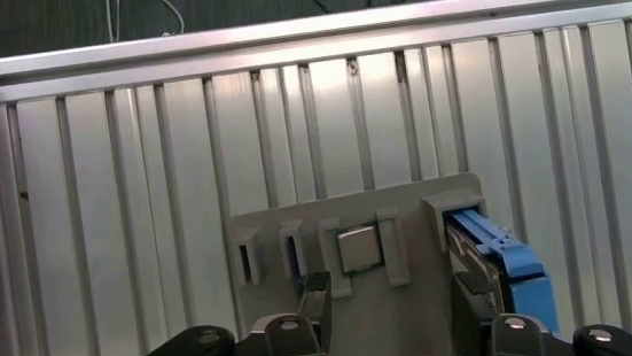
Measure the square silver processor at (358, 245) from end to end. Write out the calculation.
Real span ≈ 3.3 cm
Endpoints: (355, 228), (363, 270)
Span in pixels = √((363 - 355)² + (270 - 228)²) = 43 px
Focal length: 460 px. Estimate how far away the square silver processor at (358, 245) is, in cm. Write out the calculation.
Distance from the camera = focal length × real span / span in pixels = 460 × 3.3 / 43 = 35.3 cm
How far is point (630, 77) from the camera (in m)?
0.387
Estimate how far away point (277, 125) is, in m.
0.375
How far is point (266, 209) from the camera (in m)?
0.367
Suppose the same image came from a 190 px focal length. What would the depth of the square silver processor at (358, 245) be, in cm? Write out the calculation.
Distance from the camera = focal length × real span / span in pixels = 190 × 3.3 / 43 = 14.6 cm
